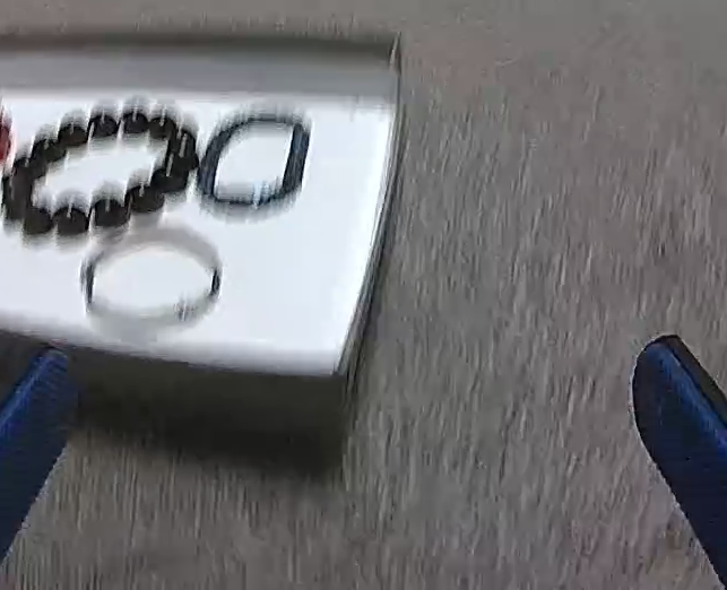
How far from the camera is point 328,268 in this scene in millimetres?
235

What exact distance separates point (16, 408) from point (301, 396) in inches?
3.28

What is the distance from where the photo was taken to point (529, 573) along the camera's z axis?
0.575 ft

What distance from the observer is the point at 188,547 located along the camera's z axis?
0.585 feet

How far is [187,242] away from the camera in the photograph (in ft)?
0.807

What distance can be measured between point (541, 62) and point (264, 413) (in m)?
0.266

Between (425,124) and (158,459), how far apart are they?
0.630 ft

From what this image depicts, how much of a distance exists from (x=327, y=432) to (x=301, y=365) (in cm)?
2.8

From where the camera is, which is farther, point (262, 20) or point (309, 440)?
point (262, 20)

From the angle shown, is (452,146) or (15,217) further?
(452,146)

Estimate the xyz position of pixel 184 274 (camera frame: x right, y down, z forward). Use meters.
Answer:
(-0.061, -0.006, 0.234)

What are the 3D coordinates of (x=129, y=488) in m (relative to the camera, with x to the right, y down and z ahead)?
(-0.065, 0.057, 0.184)

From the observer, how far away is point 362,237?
24.6 centimetres

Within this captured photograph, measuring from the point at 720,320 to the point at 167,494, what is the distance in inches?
7.26

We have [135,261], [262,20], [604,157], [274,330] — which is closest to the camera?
[274,330]

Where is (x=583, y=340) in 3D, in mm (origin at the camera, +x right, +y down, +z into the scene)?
(70, 16, 216)

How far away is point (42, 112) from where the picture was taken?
31.3 centimetres

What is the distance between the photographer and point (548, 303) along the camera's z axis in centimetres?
22.7

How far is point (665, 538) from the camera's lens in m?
0.178

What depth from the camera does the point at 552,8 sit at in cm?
41.0

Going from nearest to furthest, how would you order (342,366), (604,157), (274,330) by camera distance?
(342,366) → (274,330) → (604,157)

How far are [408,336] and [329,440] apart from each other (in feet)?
0.158

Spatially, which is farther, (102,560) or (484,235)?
(484,235)
